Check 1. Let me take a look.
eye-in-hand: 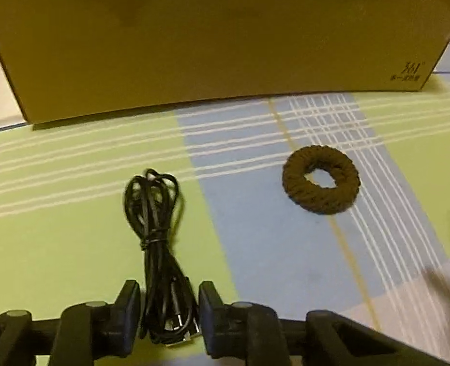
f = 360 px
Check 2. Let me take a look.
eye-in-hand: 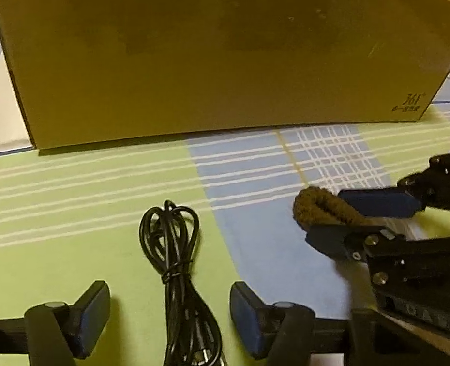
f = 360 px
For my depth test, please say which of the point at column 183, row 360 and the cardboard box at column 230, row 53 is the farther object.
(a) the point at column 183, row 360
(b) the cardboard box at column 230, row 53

(b)

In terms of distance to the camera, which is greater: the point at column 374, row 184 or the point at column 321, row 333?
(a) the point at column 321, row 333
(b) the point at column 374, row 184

(b)

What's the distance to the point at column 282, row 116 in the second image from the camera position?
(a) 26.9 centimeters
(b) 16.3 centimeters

(a)

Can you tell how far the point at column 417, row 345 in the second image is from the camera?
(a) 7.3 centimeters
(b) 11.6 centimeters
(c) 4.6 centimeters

(a)

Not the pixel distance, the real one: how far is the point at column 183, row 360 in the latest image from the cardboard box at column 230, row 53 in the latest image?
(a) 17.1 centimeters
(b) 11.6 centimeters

(a)

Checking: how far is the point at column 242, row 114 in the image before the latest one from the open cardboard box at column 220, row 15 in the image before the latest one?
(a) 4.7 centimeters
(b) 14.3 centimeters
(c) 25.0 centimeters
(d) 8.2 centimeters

(d)

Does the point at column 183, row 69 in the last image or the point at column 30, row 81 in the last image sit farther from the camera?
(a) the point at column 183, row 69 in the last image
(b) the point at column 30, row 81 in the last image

(a)

